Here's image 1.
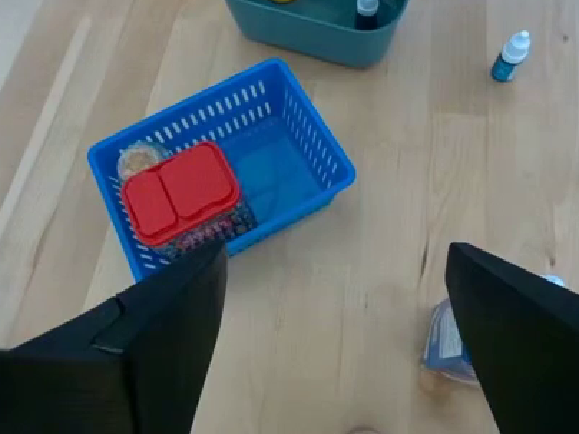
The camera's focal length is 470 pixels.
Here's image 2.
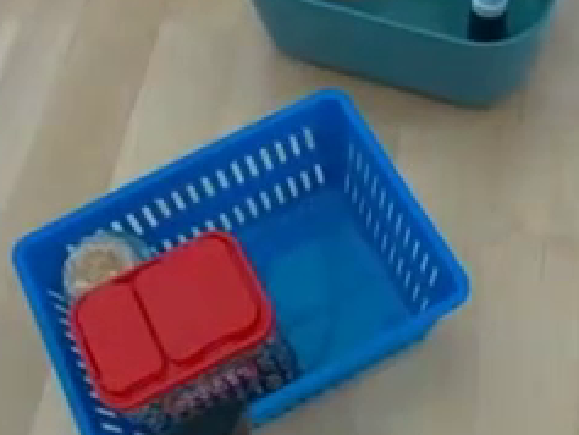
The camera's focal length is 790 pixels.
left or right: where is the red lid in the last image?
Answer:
left
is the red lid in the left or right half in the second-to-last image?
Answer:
left
